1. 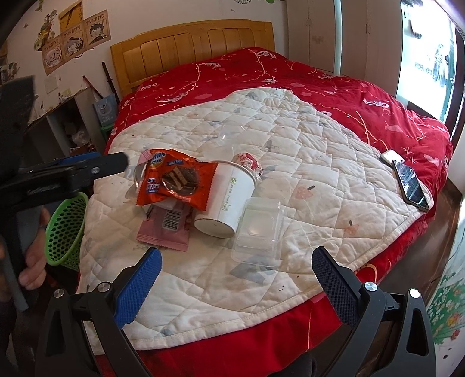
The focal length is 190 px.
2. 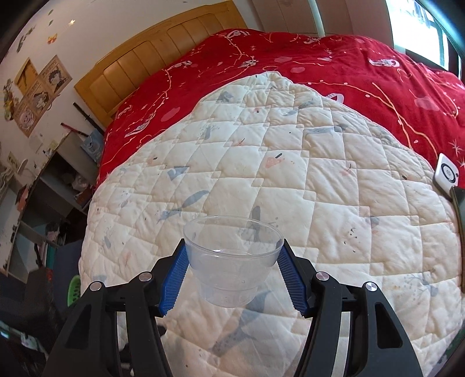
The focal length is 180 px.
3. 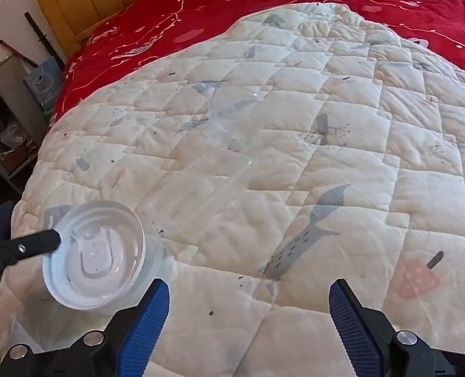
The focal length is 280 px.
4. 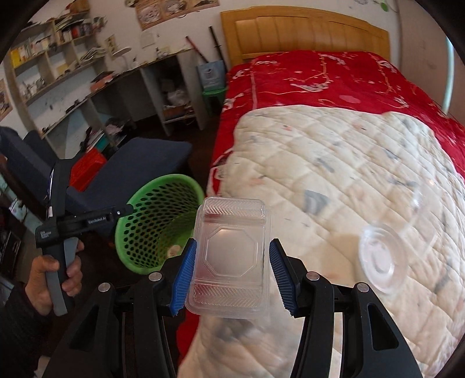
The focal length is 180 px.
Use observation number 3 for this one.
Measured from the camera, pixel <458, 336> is 4.1 inches away.
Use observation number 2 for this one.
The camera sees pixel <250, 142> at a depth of 12.8 inches.
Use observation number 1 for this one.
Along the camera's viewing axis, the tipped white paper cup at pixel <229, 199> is 8.6 inches out.
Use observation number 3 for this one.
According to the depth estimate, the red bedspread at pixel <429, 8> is 22.5 inches from the camera.
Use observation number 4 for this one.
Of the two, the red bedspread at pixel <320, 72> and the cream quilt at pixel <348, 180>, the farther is the red bedspread.
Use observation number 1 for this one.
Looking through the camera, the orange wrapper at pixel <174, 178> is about 8.7 inches away.
